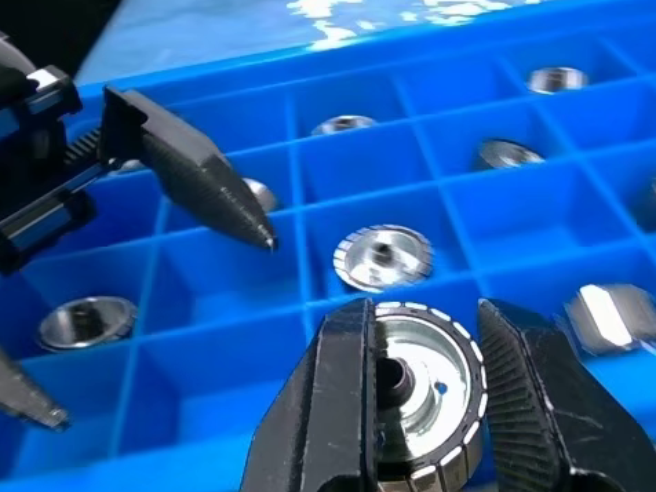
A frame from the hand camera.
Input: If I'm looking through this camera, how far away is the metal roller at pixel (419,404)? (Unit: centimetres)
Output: 9 cm, roughly.
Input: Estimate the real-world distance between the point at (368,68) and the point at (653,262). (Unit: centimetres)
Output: Straight line: 16 cm.
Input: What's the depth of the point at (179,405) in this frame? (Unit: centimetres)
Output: Maybe 18 cm.
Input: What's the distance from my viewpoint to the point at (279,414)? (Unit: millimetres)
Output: About 69 mm.
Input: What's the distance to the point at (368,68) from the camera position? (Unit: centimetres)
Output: 26 cm.
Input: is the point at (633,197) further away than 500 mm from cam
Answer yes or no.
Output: no
